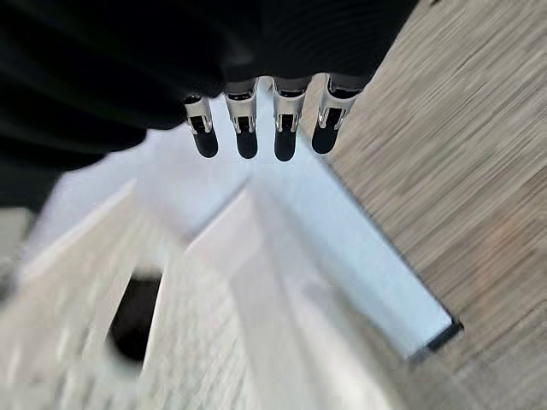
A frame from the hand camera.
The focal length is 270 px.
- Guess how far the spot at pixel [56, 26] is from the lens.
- 60 mm.
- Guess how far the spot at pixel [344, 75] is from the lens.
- 63 mm.
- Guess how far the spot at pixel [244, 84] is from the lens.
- 80 mm.
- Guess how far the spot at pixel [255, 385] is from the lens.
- 267 mm.
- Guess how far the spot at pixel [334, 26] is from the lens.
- 48 mm.
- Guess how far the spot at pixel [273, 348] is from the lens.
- 292 mm.
